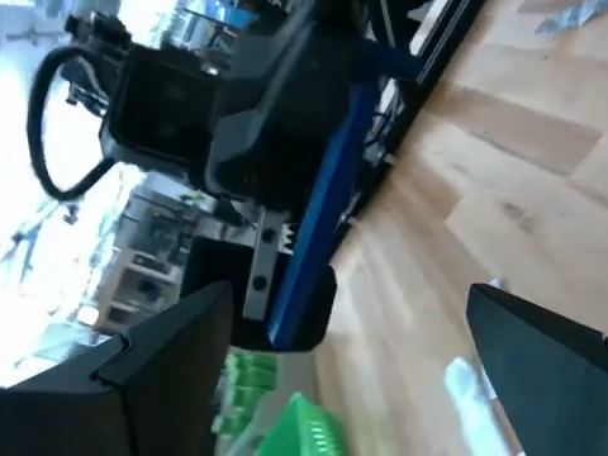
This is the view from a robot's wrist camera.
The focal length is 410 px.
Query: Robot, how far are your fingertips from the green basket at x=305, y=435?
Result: Approximately 14 inches.
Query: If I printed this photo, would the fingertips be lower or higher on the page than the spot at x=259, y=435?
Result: In the photo, the fingertips appear higher than the spot at x=259, y=435.
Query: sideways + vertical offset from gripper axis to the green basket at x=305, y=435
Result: Left: 1 inch, down: 11 inches.
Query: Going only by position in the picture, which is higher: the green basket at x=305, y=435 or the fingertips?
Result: The fingertips are higher in the picture.
